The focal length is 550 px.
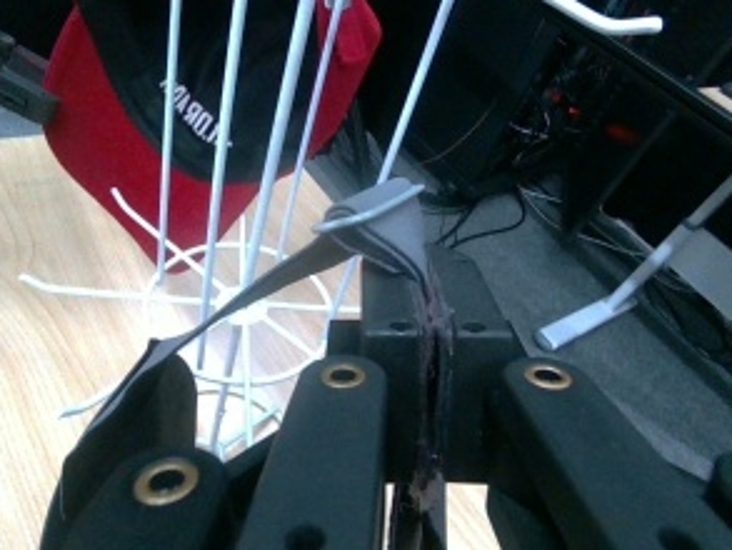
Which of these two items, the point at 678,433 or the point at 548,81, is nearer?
the point at 678,433

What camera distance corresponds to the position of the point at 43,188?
0.570m

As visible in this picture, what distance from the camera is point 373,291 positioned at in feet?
0.317

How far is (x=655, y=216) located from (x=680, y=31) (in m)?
0.688

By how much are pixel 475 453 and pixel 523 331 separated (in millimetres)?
1529

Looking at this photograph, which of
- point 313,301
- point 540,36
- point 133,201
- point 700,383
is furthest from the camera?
point 700,383

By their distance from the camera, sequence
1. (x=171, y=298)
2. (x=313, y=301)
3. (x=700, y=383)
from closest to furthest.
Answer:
(x=171, y=298)
(x=313, y=301)
(x=700, y=383)

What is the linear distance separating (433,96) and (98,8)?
1.490m

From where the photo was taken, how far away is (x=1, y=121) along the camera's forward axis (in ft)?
4.175

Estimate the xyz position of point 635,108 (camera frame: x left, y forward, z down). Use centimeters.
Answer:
(-79.9, 160.4, -49.3)

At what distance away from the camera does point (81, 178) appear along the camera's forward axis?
0.403 metres

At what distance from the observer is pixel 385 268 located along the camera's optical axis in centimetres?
10.9

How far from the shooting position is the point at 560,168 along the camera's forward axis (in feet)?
6.968

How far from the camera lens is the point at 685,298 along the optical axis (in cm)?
188.8

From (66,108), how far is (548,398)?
0.411 meters

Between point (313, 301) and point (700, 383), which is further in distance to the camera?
point (700, 383)

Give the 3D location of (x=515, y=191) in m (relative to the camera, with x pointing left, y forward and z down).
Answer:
(-0.565, 2.051, -0.317)

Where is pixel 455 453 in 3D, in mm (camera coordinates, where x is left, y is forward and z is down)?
(-14, 83, 27)

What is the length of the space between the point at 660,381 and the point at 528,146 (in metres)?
0.839

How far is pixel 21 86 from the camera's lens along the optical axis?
360 millimetres

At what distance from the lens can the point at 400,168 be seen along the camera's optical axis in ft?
6.124

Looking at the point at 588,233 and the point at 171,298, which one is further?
the point at 588,233

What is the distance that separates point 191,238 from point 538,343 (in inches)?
50.84
